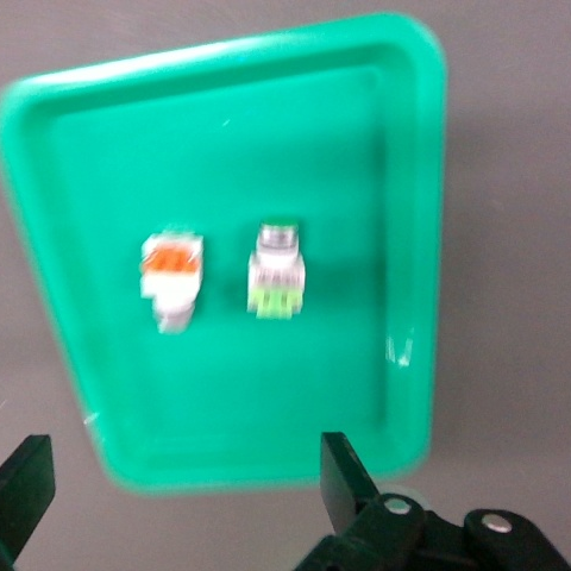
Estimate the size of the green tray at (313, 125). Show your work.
Actual size ≈ 26.9 cm
Edges: (46, 303), (439, 235)
Size in pixels = √((439 - 46)² + (303 - 235)²) = 399 px
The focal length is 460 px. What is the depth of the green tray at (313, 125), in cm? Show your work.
Distance from the camera = focal length × actual size / size in pixels = 460 × 26.9 / 399 = 31.0 cm
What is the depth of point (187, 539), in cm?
46.5
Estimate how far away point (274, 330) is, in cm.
35.7
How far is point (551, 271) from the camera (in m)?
0.32
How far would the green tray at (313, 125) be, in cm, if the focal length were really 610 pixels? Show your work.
Distance from the camera = focal length × actual size / size in pixels = 610 × 26.9 / 399 = 41.1 cm
